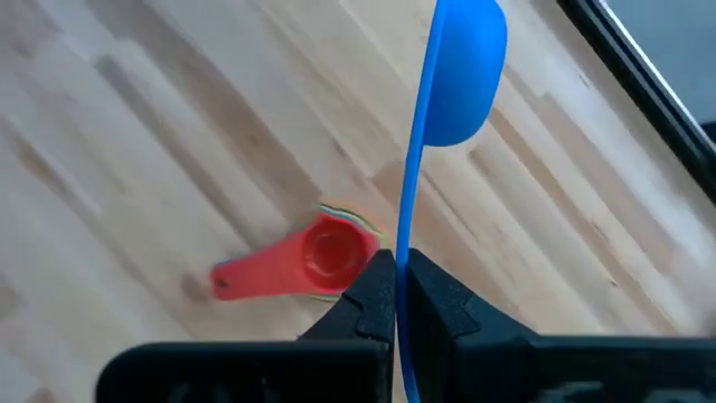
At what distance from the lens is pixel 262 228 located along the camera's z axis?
0.351 meters

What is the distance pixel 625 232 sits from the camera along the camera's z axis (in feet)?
1.273

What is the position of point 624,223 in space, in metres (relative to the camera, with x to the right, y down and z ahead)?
(0.281, 0.022, 0.388)

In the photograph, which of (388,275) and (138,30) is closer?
(388,275)

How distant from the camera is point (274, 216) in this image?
0.353m

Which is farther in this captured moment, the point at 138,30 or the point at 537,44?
the point at 537,44

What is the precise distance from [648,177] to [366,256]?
0.330 meters

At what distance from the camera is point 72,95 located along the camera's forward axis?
33.6cm

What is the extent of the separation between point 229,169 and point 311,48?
0.144 metres

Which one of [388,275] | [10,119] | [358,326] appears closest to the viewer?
[358,326]

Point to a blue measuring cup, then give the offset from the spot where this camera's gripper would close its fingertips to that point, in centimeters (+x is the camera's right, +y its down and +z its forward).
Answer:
(462, 68), offset (1.7, -5.7, -0.6)

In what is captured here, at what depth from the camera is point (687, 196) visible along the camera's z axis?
395 mm

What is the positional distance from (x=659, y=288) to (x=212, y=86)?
0.515 meters

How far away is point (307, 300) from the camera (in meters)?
0.355

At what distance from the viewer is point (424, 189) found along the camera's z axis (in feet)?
1.205

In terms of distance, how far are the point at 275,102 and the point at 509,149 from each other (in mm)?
243

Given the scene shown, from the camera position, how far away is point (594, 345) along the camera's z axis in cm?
3.5

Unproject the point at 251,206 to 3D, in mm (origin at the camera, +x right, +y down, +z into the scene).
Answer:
(-110, 4, 350)
